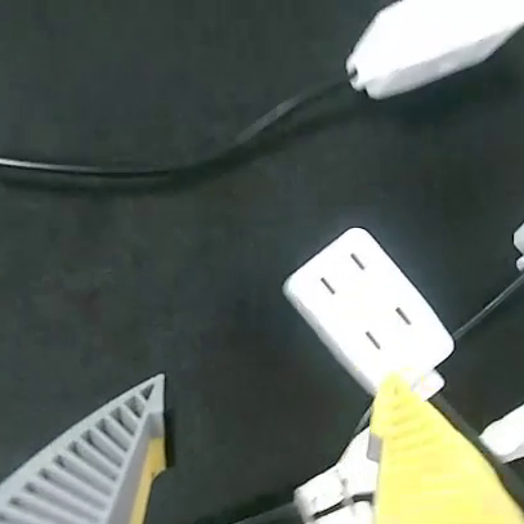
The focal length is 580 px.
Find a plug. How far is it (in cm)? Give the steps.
Location: (350, 292)
Edges: (319, 254), (433, 393)
Size in pixels = √((433 - 319)² + (393 - 254)²) = 180 px
True size ≈ 5.6 cm
Distance = focal length · true size / size in pixels = 580 · 5.6 / 180 = 18.0 cm
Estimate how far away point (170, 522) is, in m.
0.189
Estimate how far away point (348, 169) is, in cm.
20.5
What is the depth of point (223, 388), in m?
0.194
